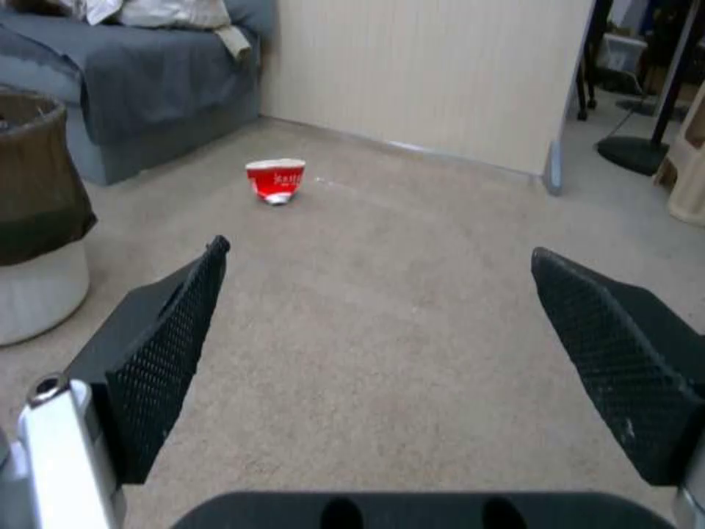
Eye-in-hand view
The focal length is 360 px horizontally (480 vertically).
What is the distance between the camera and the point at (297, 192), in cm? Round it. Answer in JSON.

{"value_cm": 104}

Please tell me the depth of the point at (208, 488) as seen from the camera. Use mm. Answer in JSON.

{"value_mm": 412}

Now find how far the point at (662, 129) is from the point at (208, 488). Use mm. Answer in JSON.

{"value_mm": 1927}

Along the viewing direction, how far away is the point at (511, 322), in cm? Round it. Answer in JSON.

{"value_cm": 68}

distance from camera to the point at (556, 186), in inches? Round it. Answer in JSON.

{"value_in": 46}

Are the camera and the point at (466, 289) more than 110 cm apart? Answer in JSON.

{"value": false}

